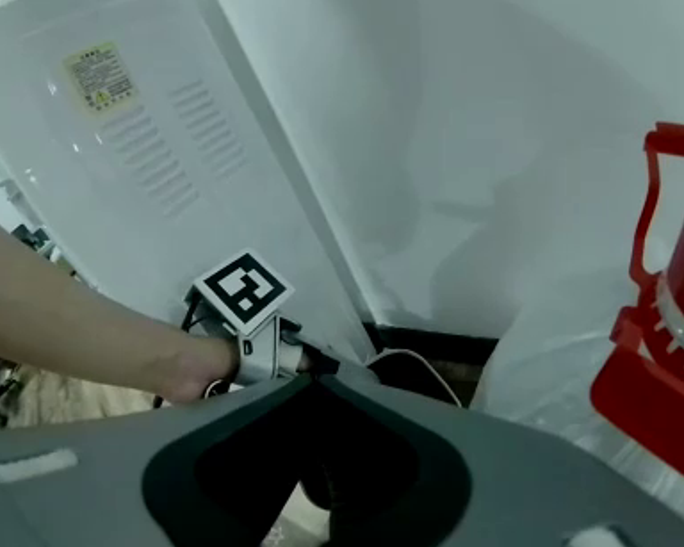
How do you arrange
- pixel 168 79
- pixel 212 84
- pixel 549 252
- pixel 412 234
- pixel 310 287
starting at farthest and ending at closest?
pixel 310 287
pixel 412 234
pixel 549 252
pixel 212 84
pixel 168 79

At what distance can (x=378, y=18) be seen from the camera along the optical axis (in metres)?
0.19

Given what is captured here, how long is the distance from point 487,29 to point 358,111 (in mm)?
155

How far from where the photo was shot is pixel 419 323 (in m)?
0.50

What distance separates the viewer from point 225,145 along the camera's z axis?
275mm

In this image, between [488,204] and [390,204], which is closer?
[488,204]

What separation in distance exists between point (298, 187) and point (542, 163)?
301 mm

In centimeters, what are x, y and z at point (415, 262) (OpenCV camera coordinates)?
(11.1, -1.5, 40.0)

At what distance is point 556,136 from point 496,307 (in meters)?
0.26

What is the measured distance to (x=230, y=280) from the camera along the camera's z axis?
20.2cm

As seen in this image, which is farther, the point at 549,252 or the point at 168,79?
the point at 549,252

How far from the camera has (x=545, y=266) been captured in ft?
0.98

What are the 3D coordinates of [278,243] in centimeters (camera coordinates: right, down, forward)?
(-8.6, -4.1, 36.0)

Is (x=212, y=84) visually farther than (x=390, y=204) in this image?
No

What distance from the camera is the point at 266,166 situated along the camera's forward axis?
32.1 centimetres

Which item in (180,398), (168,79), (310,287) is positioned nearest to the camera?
(180,398)

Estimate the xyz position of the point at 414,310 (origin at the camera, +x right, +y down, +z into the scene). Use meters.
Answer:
(0.131, 0.069, 0.484)

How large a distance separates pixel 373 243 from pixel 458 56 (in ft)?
0.89

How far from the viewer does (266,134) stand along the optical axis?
1.027 feet

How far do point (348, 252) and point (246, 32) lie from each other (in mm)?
353

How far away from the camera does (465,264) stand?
0.36 m

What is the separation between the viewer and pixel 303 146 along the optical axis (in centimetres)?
34.0

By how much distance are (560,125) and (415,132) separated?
144mm
